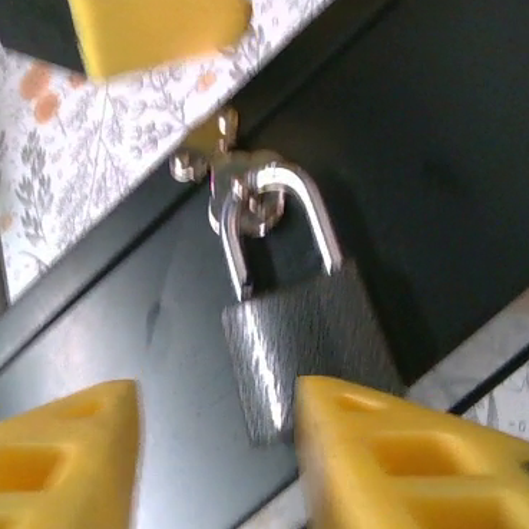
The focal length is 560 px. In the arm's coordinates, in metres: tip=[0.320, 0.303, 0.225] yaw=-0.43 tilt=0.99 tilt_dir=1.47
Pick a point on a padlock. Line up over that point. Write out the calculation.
Padlock: at (316, 326)
Going straight down, the gripper lands at: (270, 414)
Offset right in the picture ~ 0.011 m
Offset up in the picture ~ 0.016 m
Picture right, in the arm's axes = (cos(yaw), sin(yaw)) = (cos(-0.43), sin(-0.43)) = (0.909, -0.417)
Picture up, in the arm's axes = (-sin(yaw), cos(yaw)) = (0.417, 0.909)
Move = offset right * picture right + offset up * picture up = 0.011 * (0.909, -0.417) + 0.016 * (0.417, 0.909) = (0.017, 0.010) m
Target = tip + move = (0.320, 0.303) + (0.017, 0.010) = (0.337, 0.313) m
Distance to move = sqrt(0.017**2 + 0.010**2) = 0.01972 m
Lined up before the move (within 0.02 m)? 0.01972 < 0.02, so yes
